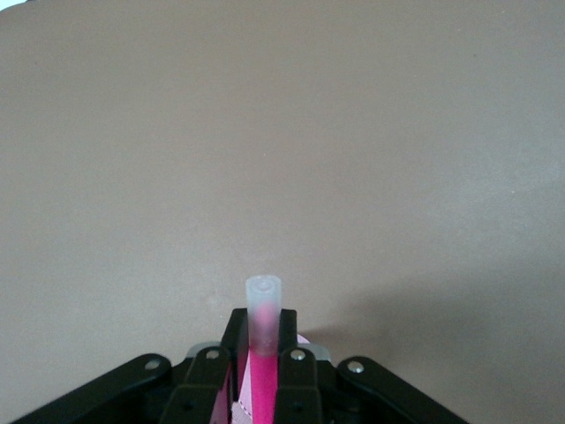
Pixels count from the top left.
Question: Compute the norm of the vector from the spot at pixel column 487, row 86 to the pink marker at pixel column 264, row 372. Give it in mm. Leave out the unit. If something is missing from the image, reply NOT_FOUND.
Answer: 341

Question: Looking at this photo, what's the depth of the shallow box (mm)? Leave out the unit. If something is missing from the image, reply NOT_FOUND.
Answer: NOT_FOUND

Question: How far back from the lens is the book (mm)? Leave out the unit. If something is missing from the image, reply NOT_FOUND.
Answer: NOT_FOUND

